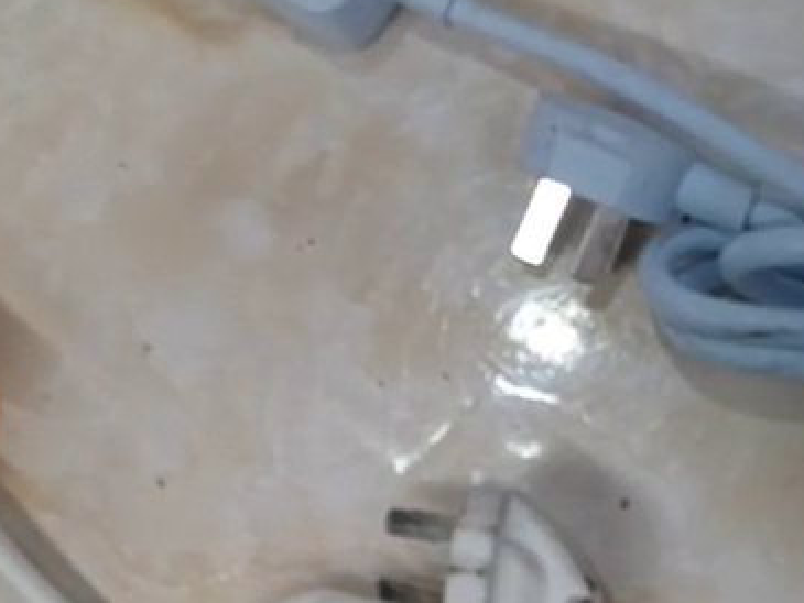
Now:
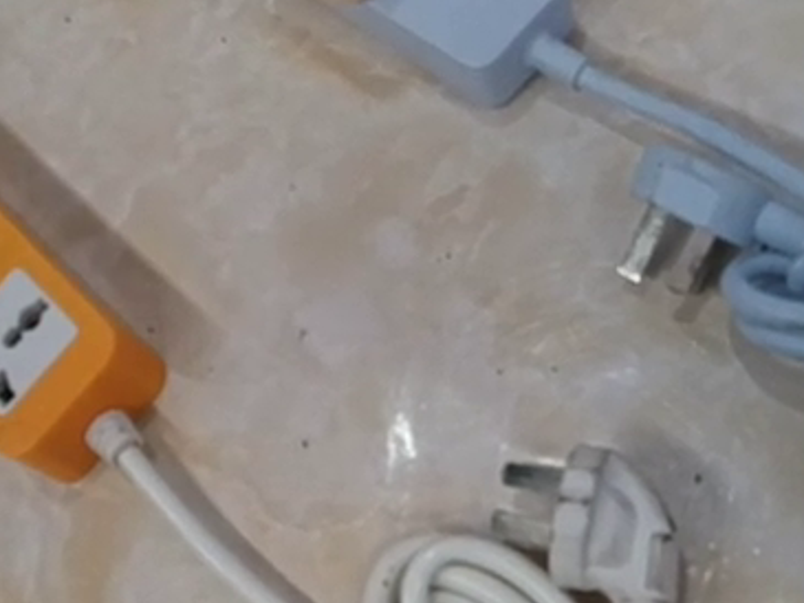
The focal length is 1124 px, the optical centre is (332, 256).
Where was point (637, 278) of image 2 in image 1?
[537, 262]
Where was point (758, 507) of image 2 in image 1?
[698, 534]
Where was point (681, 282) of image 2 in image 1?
[590, 268]
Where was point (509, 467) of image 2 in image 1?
[395, 514]
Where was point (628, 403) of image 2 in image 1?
[536, 415]
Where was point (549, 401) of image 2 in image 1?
[441, 417]
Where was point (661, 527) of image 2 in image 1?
[578, 590]
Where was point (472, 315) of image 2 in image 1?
[343, 315]
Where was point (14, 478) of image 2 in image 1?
out of view
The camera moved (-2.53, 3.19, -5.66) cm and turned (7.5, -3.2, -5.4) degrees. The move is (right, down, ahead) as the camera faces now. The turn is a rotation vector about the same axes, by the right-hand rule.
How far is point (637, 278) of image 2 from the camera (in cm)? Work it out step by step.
Match in image 1: (537, 262)
Lens distortion: small
Corrected for the turn = (537, 262) rotated by (-7.5, 3.2, 5.4) degrees = (597, 434)
Shift in y = 434 - 278 = 156 px
Pixels from centre = 434 - 256 = 178 px
Depth = (focal length * move down - pixels from centre * move ahead) / shift = (1124 * 3.19 - 178 * (-5.66)) / 156 = (3585.56 - (-1007.48)) / 156 = 4593.04 / 156 = 29.4 cm
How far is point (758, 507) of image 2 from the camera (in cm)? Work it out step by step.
Match in image 1: (698, 534)
Lens distortion: too large to triangulate
Depth ~ 26.8 cm
